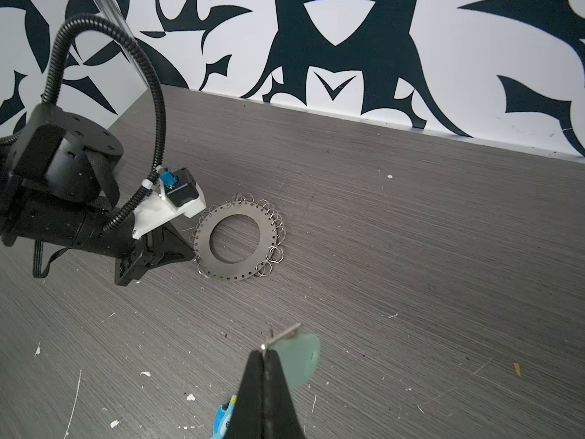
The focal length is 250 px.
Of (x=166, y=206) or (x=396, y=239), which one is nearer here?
(x=166, y=206)

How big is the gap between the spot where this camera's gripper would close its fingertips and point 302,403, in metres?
0.24

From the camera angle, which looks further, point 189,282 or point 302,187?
point 302,187

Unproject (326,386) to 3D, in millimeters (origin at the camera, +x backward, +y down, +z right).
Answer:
(-290, 182, 38)

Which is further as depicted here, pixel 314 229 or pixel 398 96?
pixel 398 96

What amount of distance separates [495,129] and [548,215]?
15.9cm

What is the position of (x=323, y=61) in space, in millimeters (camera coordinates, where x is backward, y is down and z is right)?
(-485, -285, 56)

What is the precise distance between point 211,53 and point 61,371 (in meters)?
0.66

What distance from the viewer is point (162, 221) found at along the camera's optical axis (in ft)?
0.90

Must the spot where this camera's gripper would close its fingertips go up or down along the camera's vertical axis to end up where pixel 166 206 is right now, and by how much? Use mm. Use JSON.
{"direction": "up", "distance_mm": 66}

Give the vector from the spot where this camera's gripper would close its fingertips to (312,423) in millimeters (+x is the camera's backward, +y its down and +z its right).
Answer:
(-181, 160, 33)

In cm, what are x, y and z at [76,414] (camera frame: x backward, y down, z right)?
(-29.4, 24.7, -29.2)

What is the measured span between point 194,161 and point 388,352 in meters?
0.47

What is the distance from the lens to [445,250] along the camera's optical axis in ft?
1.17

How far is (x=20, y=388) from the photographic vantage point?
31.5 centimetres

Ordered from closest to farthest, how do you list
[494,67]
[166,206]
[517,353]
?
[166,206] → [517,353] → [494,67]

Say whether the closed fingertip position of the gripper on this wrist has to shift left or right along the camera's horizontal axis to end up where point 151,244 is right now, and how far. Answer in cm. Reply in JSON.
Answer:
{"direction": "left", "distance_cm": 15.7}

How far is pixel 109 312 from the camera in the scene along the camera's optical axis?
0.36 meters

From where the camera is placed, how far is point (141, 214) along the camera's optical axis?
271mm

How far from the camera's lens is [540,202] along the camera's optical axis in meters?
0.38

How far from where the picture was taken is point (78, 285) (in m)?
0.39

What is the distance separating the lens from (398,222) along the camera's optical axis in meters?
0.39

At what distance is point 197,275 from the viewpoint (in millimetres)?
376

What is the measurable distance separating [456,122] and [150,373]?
61.5cm

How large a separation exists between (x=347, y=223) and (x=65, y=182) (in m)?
0.35

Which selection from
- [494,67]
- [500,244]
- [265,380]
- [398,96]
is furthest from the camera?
[398,96]

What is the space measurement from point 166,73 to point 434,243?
80.2 cm
